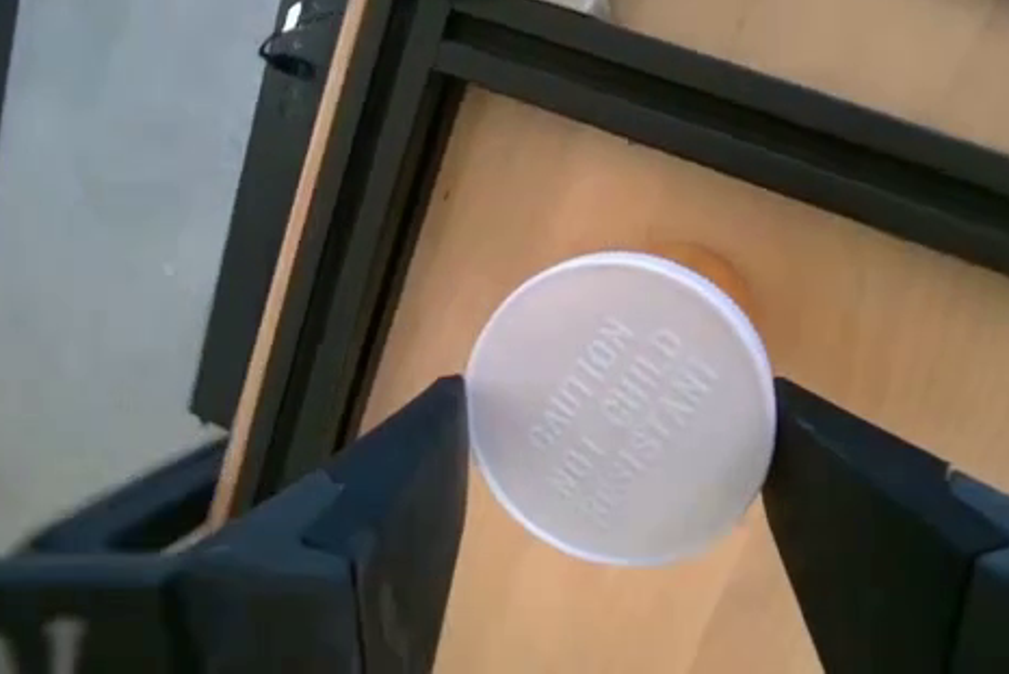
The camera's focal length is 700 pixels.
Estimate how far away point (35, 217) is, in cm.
118.0
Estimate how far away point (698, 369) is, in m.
0.092
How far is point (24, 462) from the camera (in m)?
1.252
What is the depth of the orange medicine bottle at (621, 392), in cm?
9.9
